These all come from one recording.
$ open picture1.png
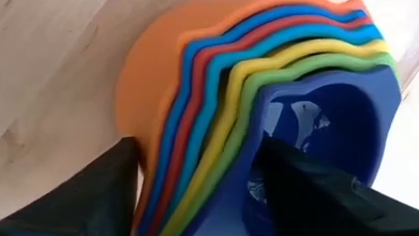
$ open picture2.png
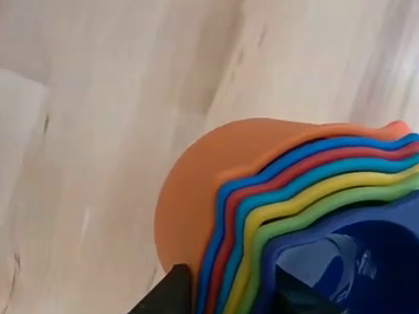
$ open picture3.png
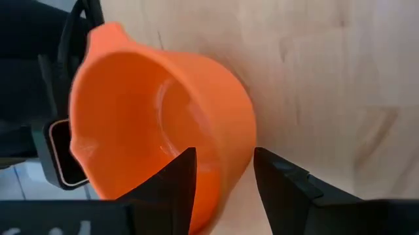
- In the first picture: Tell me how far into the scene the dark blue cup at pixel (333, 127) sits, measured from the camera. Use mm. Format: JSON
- {"estimate_mm": 102}
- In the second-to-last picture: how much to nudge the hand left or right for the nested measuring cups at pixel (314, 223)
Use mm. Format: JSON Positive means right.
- {"right_mm": 18}
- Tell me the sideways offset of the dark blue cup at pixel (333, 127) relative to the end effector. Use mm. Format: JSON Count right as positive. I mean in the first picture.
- {"right_mm": 37}
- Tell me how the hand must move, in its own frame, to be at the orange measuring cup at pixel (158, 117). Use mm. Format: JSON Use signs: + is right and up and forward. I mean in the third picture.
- {"right_mm": -44, "up_mm": 6, "forward_mm": 38}
